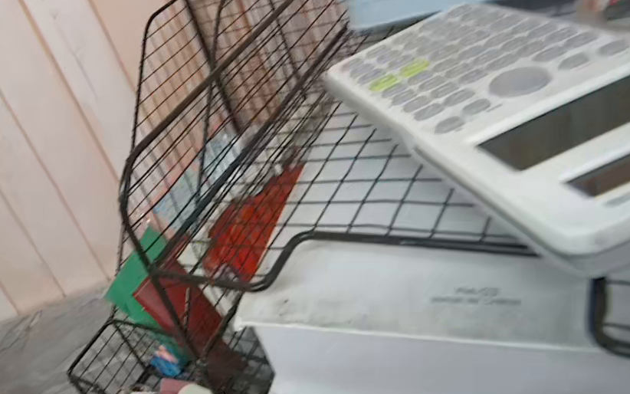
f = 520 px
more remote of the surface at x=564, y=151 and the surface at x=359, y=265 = The surface at x=359, y=265.
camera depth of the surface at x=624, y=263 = 15.4 centimetres.
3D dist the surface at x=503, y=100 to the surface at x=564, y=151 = 3.7 centimetres.
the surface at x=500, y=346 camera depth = 17.6 centimetres.
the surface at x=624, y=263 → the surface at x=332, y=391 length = 10.8 centimetres.
